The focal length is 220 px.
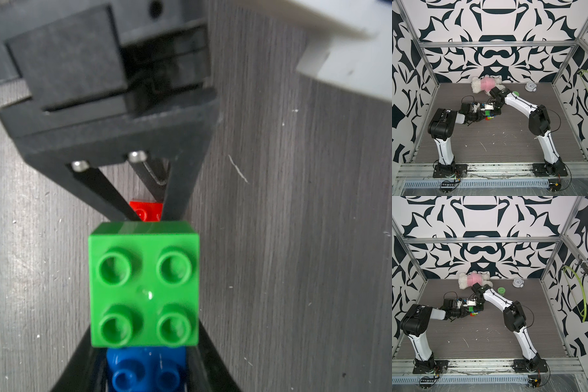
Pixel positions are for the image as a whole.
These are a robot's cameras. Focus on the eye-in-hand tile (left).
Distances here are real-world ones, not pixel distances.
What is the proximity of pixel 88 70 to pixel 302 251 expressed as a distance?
18.3 centimetres

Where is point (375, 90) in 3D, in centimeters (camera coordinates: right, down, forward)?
(5.8, -3.3, 8.7)

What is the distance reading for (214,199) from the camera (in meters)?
0.168

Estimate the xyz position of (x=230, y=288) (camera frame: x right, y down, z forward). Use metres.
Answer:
(0.025, 0.066, 0.176)

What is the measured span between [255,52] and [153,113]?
137mm

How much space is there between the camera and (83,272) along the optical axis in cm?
15.2

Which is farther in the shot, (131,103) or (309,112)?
(309,112)

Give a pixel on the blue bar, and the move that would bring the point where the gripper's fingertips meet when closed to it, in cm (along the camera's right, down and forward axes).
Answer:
[145, 369], offset (0.0, 0.7, -1.7)

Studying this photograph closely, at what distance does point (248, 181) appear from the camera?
173 mm

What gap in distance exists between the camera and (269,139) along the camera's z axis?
6.85 inches

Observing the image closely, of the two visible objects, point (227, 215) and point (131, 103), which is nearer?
point (131, 103)

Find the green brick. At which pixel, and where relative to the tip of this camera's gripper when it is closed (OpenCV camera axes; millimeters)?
(143, 283), offset (2, -27, -29)

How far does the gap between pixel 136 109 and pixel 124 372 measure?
0.271 feet

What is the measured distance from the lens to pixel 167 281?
0.206 feet

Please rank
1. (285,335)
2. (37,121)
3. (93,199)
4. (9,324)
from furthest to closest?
(285,335) → (9,324) → (93,199) → (37,121)

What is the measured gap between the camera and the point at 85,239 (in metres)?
0.151

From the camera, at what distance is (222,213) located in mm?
170

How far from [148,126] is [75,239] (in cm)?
12.4

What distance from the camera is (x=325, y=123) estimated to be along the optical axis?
0.182m
